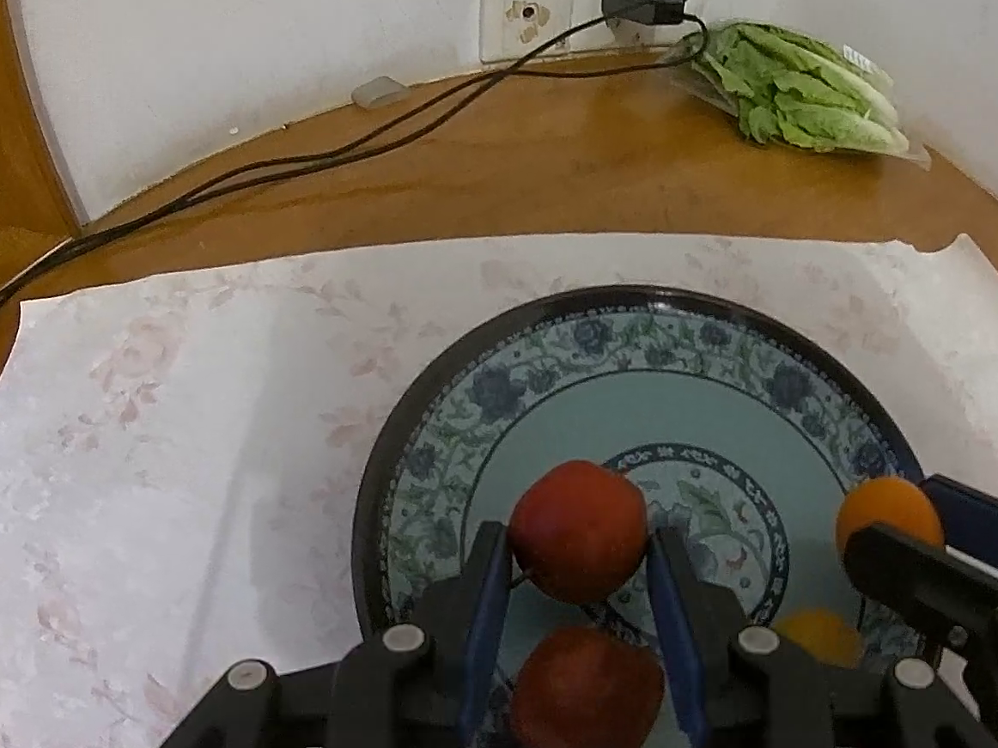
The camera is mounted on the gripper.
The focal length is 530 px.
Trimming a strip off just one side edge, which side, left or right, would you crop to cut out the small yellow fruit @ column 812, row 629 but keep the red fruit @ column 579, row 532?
Right.
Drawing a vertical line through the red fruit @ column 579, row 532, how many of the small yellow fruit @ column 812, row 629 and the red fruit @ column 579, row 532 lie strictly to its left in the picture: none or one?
None.
